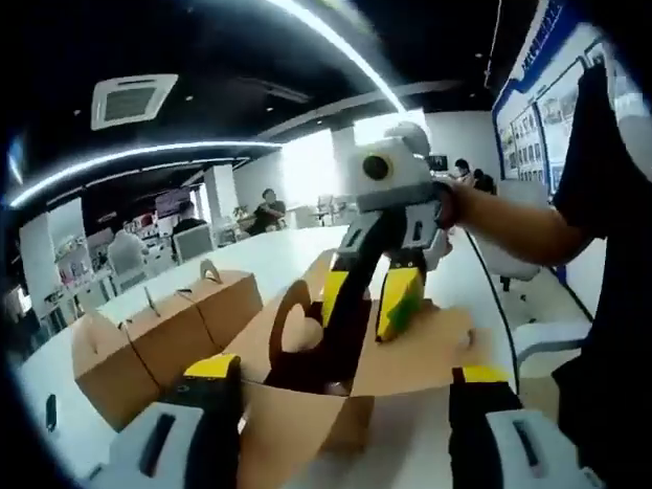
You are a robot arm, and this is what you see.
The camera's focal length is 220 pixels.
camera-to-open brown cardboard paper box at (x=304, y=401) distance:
0.08 m.
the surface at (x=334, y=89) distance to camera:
3.05 m.
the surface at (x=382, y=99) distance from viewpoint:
3.41 m.
